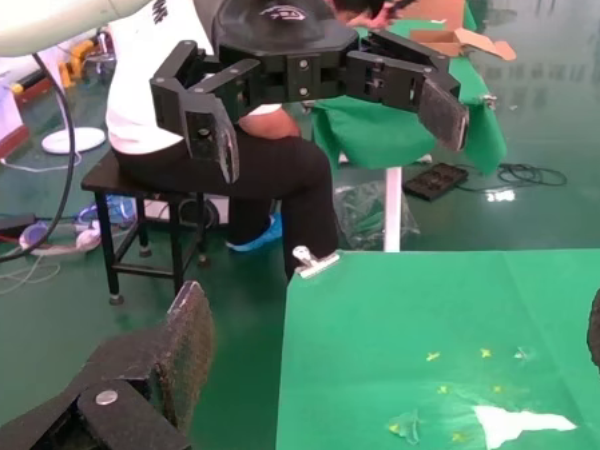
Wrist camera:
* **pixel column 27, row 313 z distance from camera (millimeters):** 2303
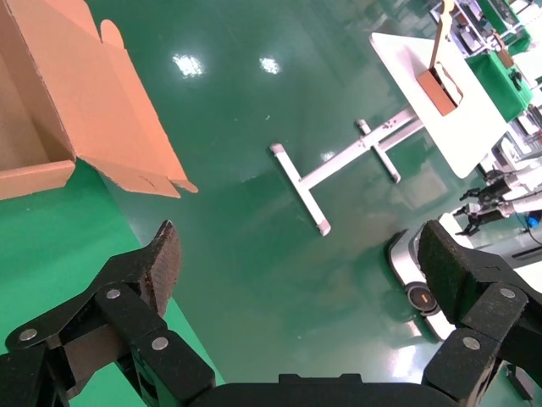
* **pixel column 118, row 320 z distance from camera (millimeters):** 89
